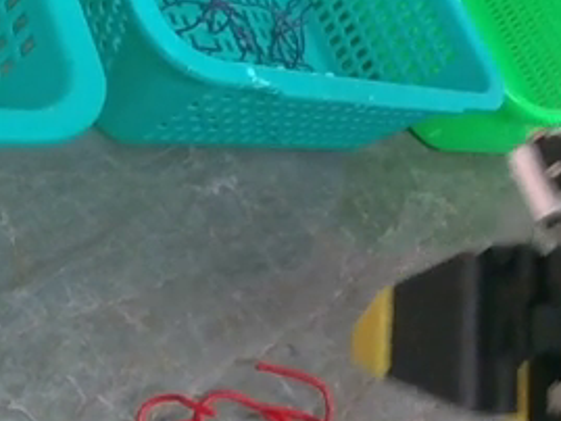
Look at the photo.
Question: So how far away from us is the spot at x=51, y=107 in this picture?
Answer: 29.3 centimeters

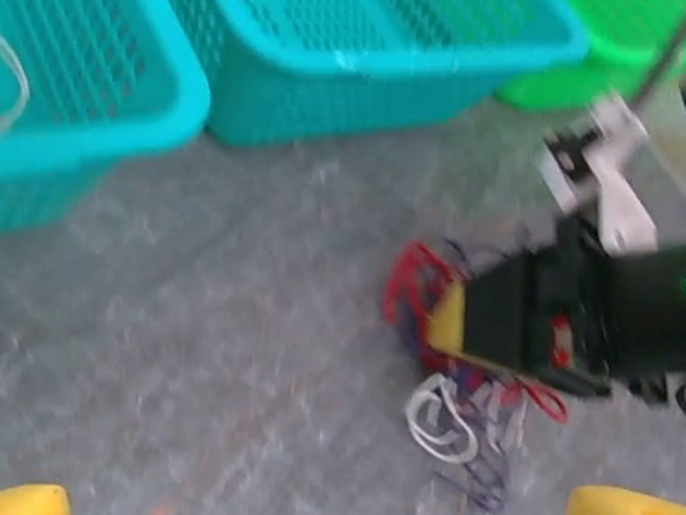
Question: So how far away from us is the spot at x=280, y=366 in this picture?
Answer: 35.5 centimeters

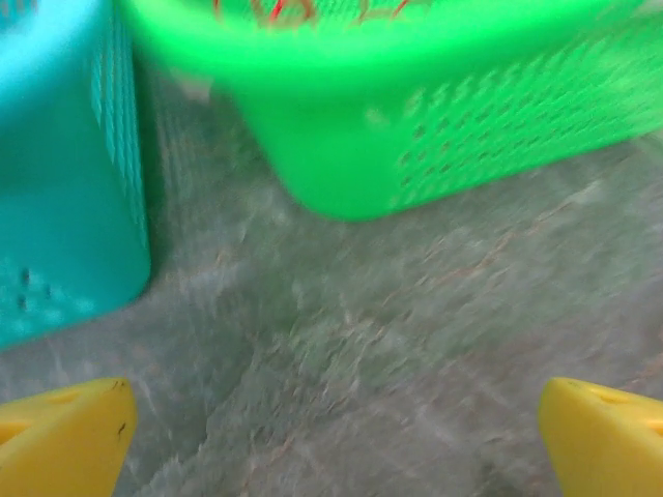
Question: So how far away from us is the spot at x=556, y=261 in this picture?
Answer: 15.6 centimeters

